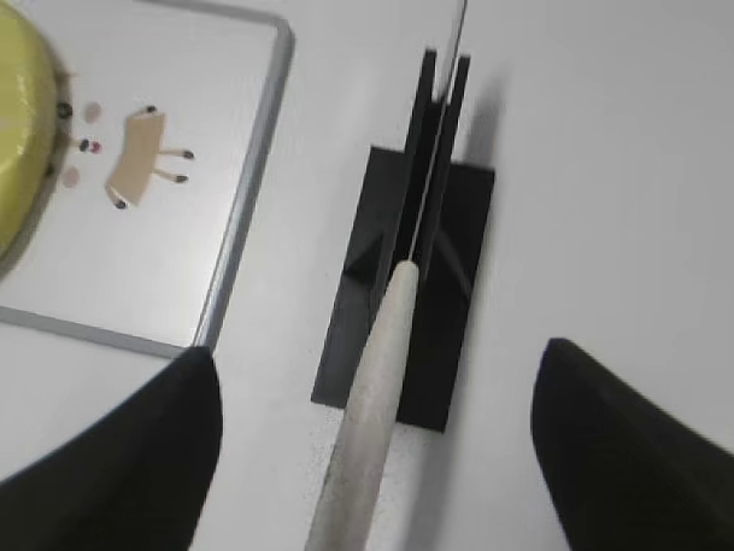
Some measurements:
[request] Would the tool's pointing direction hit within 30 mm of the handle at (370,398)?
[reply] nope
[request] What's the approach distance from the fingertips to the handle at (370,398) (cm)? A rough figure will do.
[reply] approx. 6 cm
